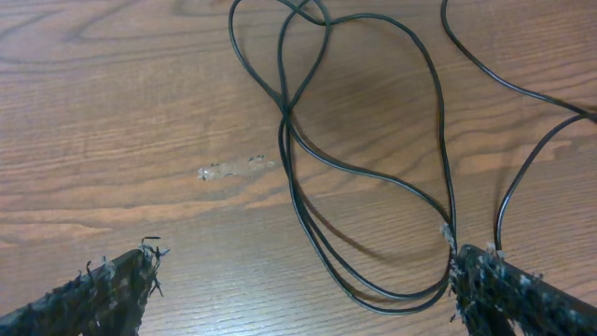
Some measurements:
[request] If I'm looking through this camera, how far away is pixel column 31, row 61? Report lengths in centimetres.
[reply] approx. 37 cm
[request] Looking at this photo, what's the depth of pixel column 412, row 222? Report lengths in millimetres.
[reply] approx. 301 mm
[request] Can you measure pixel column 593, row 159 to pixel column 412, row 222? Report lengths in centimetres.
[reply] approx. 20 cm
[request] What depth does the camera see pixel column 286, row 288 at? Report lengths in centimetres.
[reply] approx. 29 cm
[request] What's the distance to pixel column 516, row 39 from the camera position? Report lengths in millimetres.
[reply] approx. 340 mm
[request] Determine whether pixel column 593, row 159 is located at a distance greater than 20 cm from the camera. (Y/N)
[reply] Y
